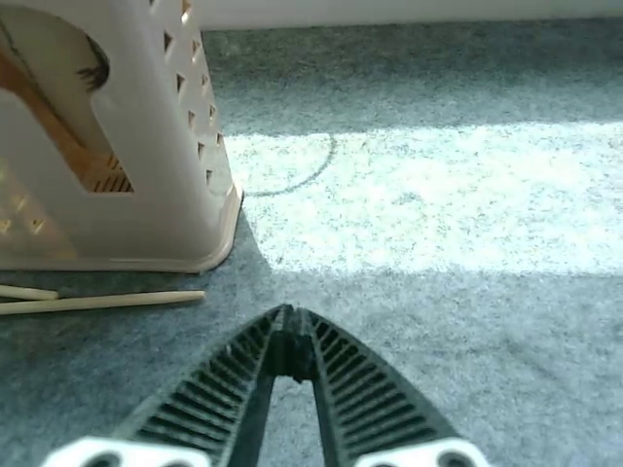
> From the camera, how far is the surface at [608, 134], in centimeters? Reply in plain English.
The surface at [608, 134] is at a depth of 29.0 centimeters.
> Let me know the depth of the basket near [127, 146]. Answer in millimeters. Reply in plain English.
Measured from the camera, the basket near [127, 146] is 164 millimeters away.
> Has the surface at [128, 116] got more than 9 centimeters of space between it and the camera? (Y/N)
Y
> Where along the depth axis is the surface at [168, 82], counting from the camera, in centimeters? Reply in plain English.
The surface at [168, 82] has a depth from the camera of 15.5 centimeters.
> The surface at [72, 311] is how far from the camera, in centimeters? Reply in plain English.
The range from the camera to the surface at [72, 311] is 21.3 centimeters.
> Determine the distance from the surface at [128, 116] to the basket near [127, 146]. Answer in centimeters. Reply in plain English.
The real-world distance between the surface at [128, 116] and the basket near [127, 146] is approximately 1.4 centimeters.
